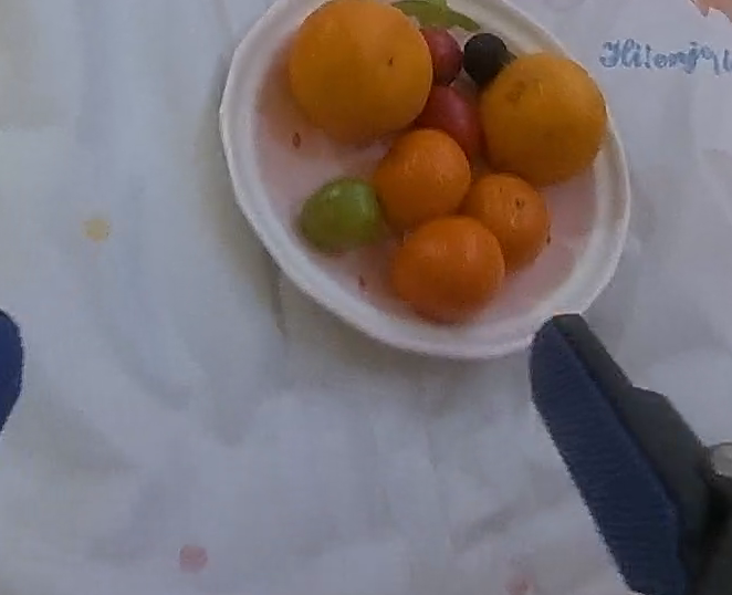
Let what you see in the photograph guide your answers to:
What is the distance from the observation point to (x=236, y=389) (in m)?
0.254

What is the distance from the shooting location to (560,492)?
0.274 meters

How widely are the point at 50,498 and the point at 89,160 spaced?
0.127m

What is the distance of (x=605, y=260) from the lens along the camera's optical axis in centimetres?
29.7

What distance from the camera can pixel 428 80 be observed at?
0.279m

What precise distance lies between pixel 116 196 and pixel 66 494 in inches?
4.47

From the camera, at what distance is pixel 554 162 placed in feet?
0.961

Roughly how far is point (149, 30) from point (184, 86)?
1.29 inches

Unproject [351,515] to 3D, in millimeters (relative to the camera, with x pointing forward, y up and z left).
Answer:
(250, -83, 4)

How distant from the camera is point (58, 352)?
22.3 centimetres

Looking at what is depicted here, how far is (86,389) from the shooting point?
8.90 inches

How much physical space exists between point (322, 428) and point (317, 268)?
0.204ft

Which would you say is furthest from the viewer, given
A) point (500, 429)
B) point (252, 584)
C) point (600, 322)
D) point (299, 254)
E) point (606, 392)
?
point (600, 322)

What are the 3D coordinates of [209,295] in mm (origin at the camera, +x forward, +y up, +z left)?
(257, 0, 59)

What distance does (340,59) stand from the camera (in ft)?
0.854

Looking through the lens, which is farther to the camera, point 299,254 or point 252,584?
point 299,254

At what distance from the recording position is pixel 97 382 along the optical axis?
0.229m

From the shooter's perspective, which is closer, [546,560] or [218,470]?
[218,470]

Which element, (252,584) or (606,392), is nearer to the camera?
(606,392)

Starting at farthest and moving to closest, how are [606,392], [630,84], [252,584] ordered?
[630,84] > [252,584] > [606,392]

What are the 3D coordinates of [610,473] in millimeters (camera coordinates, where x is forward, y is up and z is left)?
(90, -26, -34)

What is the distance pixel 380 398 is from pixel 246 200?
0.094 m

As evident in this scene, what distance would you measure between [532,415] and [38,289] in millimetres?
202
